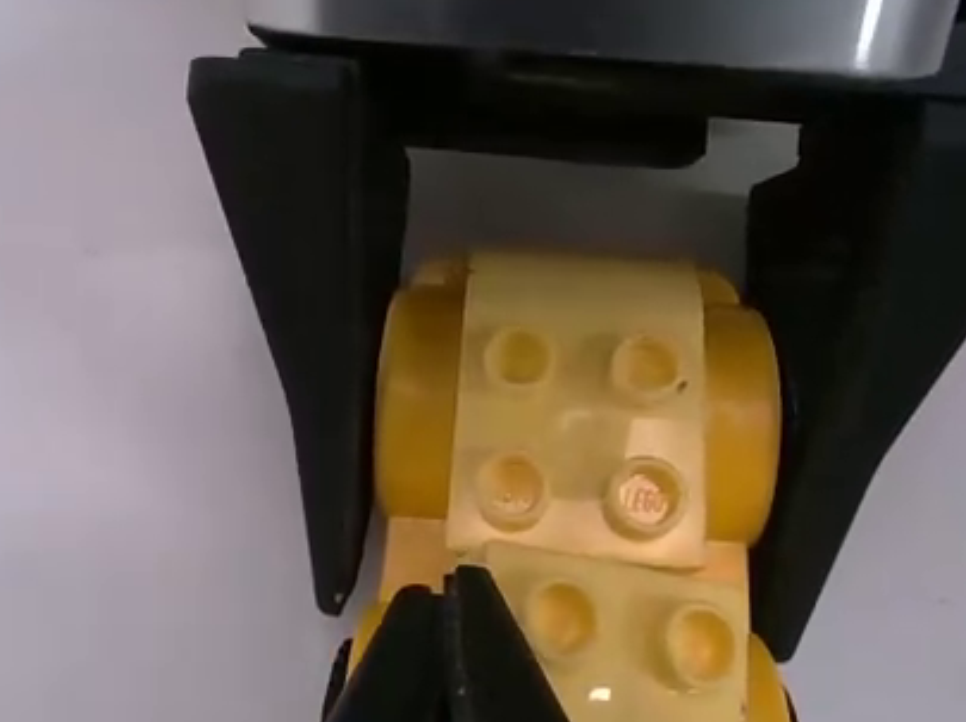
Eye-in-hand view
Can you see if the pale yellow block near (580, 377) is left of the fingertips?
no

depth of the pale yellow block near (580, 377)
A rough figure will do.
~5 in

